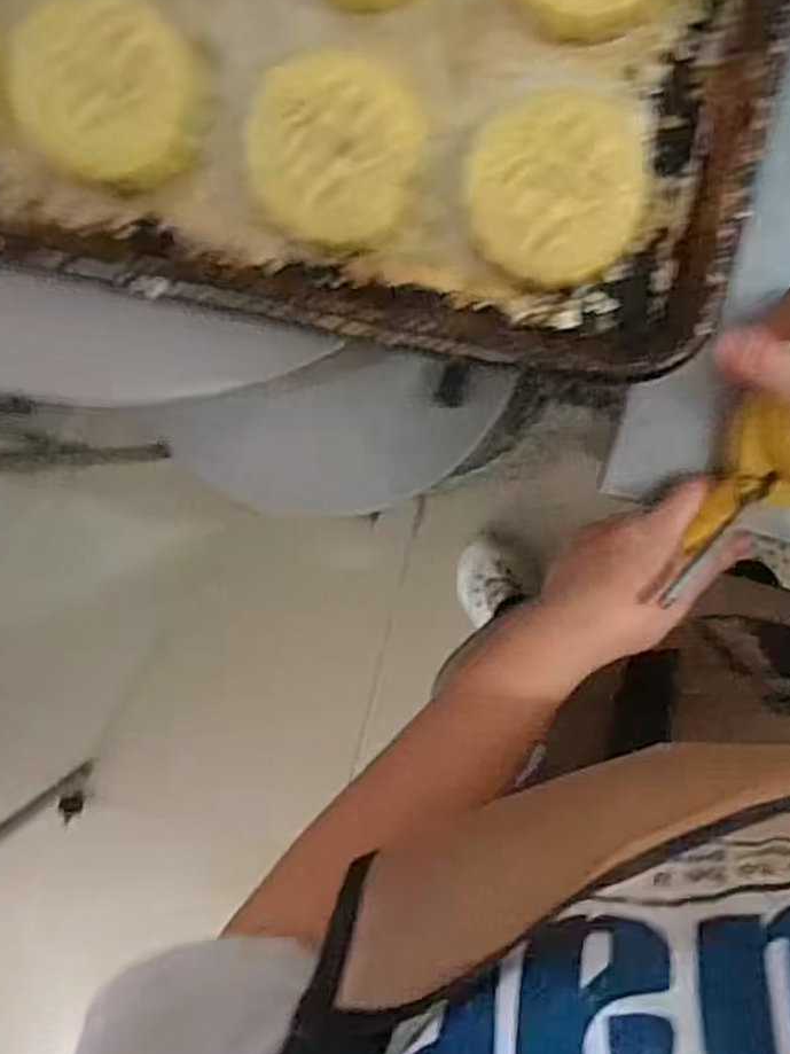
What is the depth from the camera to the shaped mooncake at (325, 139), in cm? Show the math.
Edges: (336, 50), (336, 254)
Real size across the line of sight ≈ 7.6 cm
Size in the image = 254 − 50 = 204 px
Focal length ≈ 850 px
Depth = focal length × real size ÷ size in the image = 850 × 7.6 ÷ 204 = 31.7 cm
